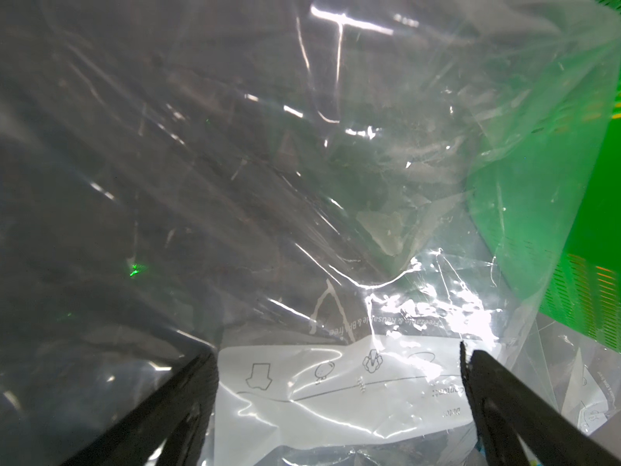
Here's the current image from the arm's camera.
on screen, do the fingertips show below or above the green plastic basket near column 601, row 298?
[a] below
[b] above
[a]
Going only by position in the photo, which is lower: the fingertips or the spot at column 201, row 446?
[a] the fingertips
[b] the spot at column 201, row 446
[b]
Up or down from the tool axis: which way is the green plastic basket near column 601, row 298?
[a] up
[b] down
[b]
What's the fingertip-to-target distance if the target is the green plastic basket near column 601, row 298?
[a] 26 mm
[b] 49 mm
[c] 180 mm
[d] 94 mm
[c]
